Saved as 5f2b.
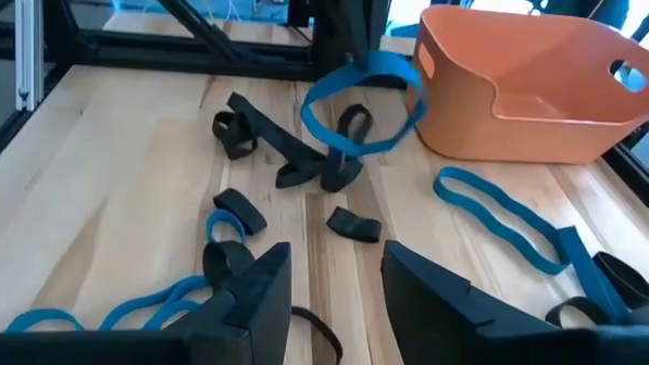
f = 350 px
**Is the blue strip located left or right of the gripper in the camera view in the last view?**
right

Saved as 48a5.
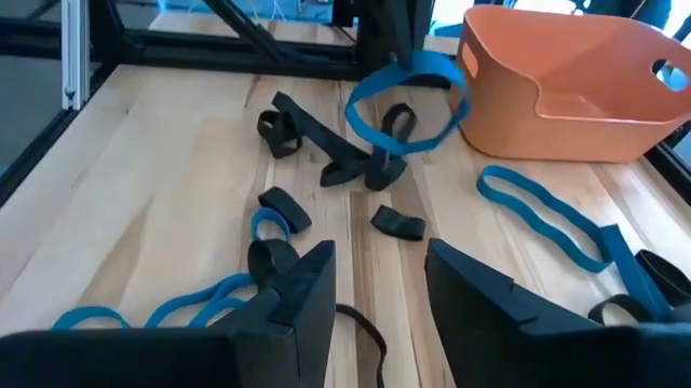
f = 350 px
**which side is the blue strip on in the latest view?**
right

